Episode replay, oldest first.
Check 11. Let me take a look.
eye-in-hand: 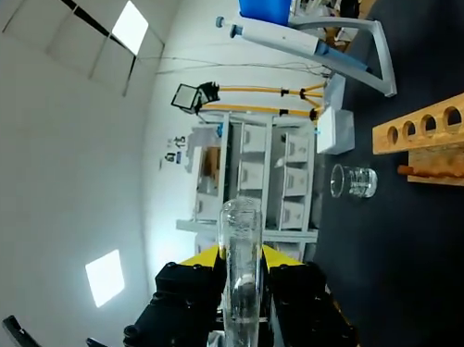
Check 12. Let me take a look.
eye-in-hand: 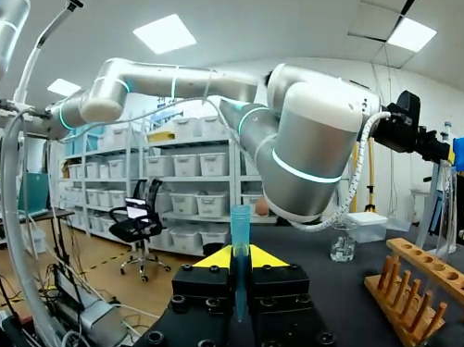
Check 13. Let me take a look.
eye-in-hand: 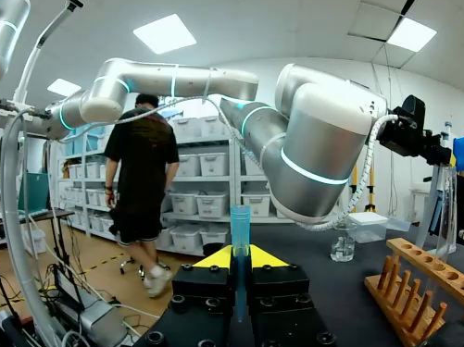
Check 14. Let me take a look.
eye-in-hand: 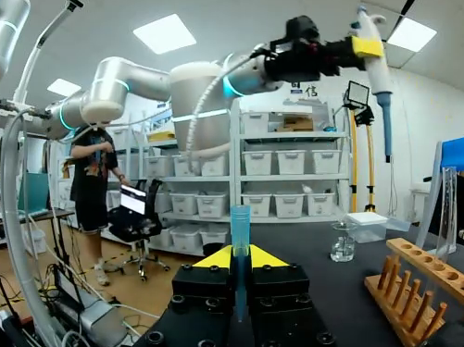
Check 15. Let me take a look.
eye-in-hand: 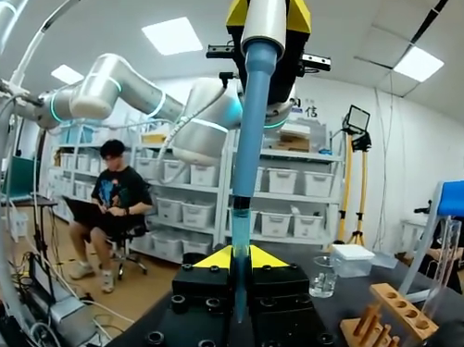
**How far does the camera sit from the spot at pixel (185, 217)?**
About 190 cm.

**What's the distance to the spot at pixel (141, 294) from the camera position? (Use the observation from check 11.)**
About 242 cm.

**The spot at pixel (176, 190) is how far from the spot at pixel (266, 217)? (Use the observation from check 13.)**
About 118 cm.

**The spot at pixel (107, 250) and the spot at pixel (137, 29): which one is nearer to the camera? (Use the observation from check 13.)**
The spot at pixel (137, 29).

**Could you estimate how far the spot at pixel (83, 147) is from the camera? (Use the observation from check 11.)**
About 150 cm.

